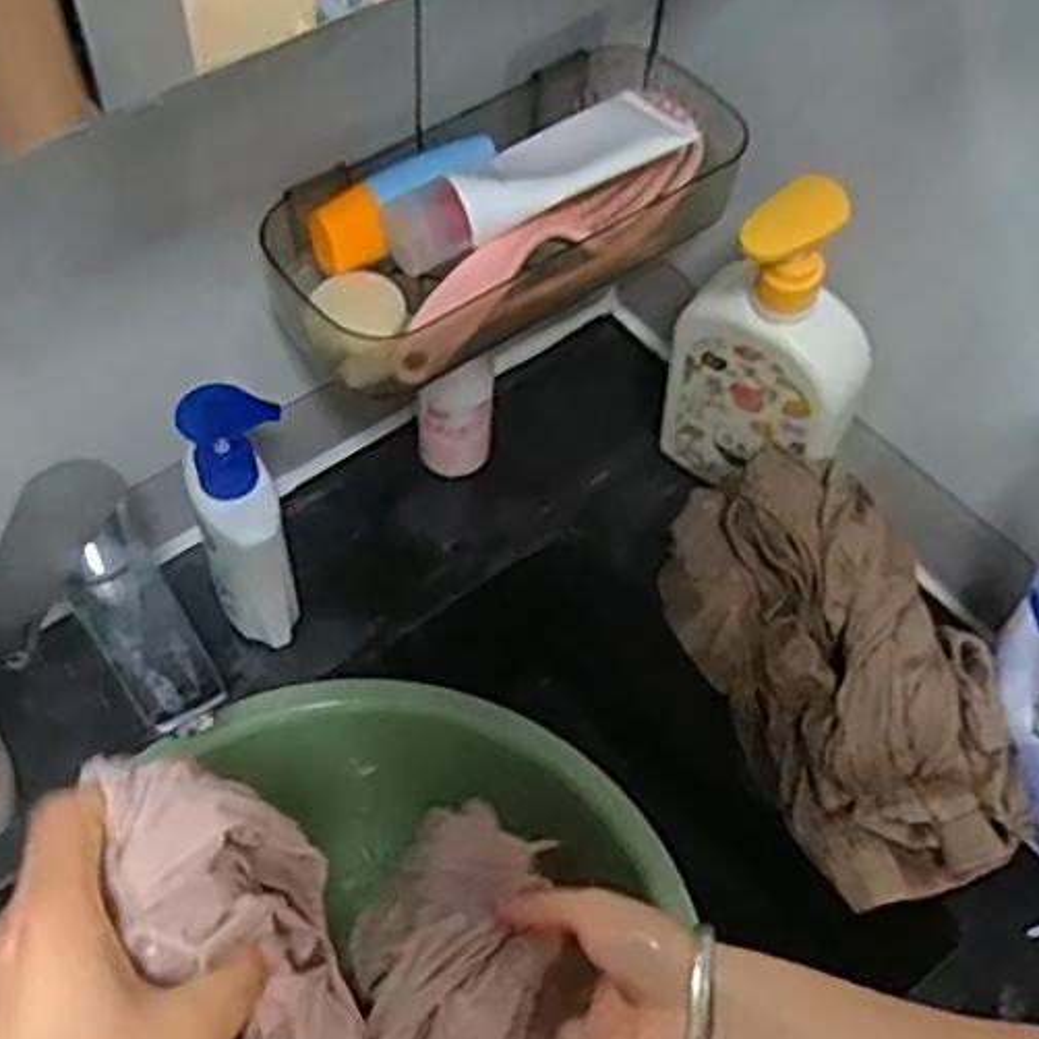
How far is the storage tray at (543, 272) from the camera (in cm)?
59.8
